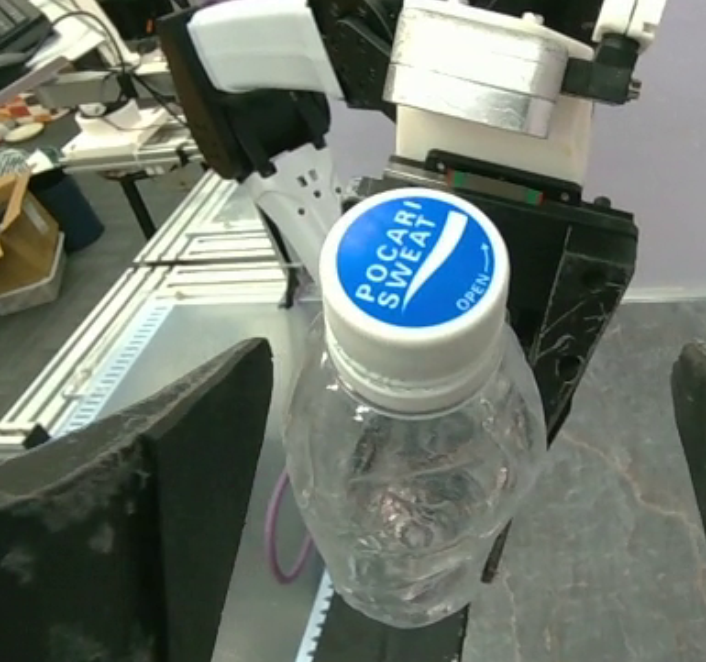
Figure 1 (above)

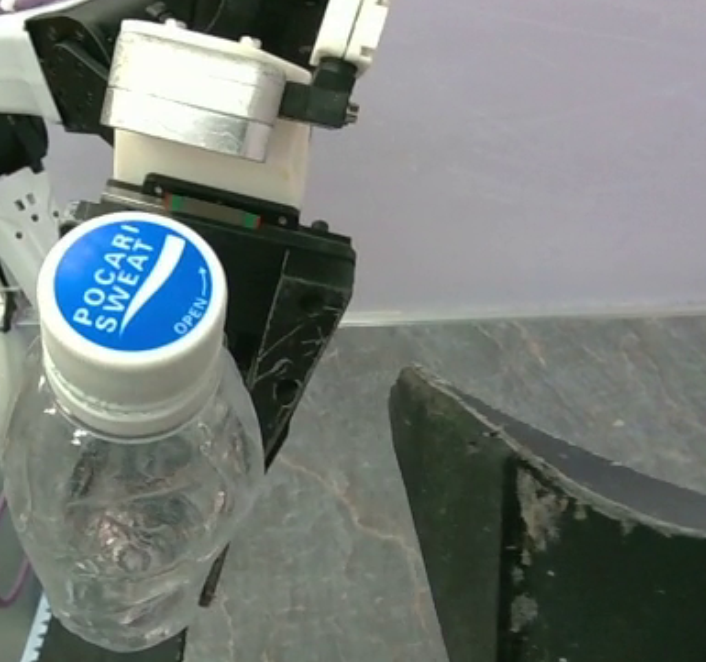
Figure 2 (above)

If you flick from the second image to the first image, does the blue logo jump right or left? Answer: right
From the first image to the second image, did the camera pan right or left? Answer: right
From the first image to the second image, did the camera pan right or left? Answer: right
